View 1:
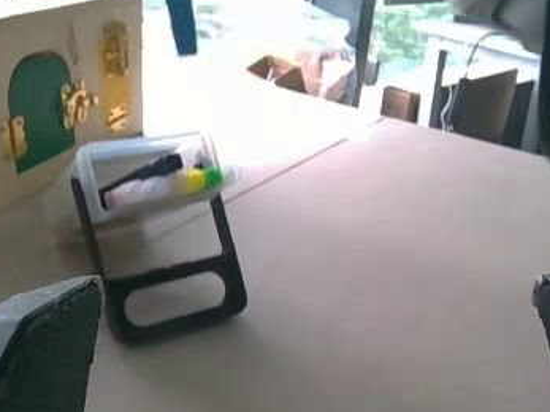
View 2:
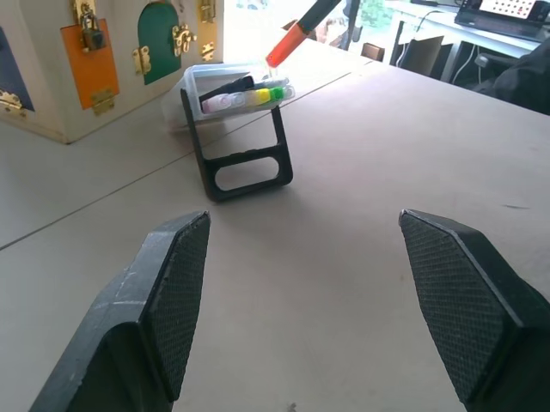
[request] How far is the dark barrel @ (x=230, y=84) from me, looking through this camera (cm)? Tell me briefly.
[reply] 25.0 centimeters, roughly.
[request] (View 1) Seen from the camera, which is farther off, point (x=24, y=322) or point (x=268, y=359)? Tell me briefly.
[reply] Point (x=268, y=359) is further away.
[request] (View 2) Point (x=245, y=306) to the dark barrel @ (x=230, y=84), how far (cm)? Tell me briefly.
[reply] About 15.7 centimeters apart.
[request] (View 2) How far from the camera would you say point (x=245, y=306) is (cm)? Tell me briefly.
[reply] Roughly 20.3 centimeters from the viewpoint.
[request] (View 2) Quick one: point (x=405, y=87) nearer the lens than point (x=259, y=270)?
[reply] No.
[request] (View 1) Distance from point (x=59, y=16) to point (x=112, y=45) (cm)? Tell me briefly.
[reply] Looks like 6.8 centimeters.
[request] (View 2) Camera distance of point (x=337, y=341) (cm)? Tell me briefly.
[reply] It's roughly 19.3 centimeters from the lens.
